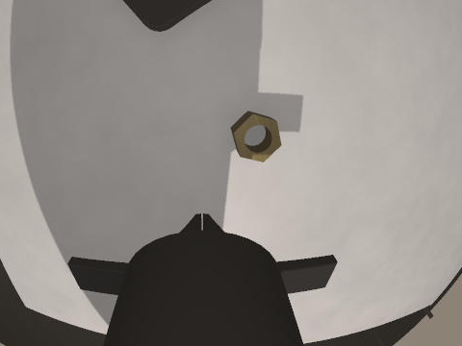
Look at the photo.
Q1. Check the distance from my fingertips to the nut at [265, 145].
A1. My estimate: 59 mm.

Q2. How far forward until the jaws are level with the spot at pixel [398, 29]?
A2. Looks like 29 mm.

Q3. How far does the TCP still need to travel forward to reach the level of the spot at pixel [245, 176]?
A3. Still 27 mm.

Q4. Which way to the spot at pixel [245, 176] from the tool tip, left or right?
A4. Hmm, right.

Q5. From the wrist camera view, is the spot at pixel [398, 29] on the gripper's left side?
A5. No.

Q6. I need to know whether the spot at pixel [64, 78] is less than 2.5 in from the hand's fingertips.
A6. No.

